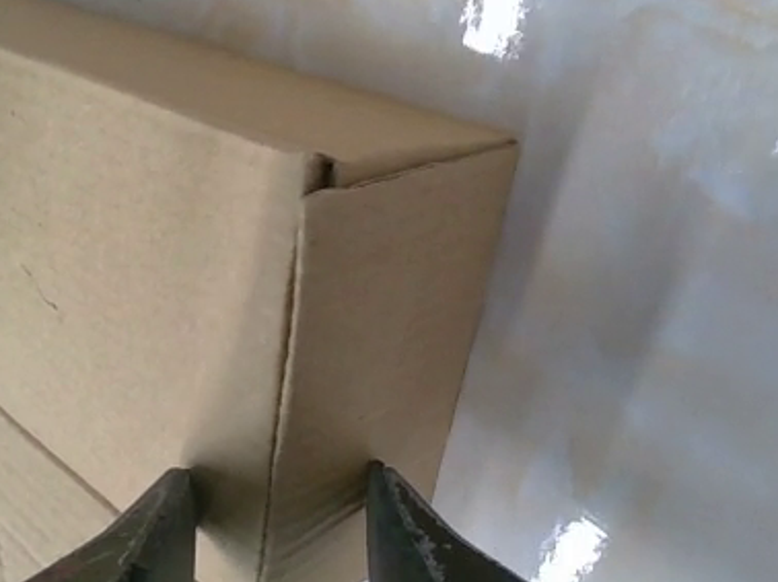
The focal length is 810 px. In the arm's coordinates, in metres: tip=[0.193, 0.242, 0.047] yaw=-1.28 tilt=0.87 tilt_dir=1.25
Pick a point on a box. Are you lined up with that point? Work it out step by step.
Box: at (165, 249)
Spot straight below the gripper: (284, 484)
Error right in the picture ≈ -0.012 m
Error up in the picture ≈ 0.045 m
Picture right, in the arm's axes = (cos(yaw), sin(yaw)) = (cos(-1.28), sin(-1.28)) = (0.287, -0.958)
Picture up, in the arm's axes = (-sin(yaw), cos(yaw)) = (0.958, 0.287)
Move = error right × picture right + error up × picture up = -0.012 × (0.287, -0.958) + 0.045 × (0.958, 0.287) = (0.040, 0.024) m
New position = tip + move = (0.193, 0.242) + (0.040, 0.024) = (0.233, 0.266) m
Distance to move = √(0.040² + 0.024²) = 0.047 m
Lined up (within 0.02 m)? 0.047 ≥ 0.02, so no
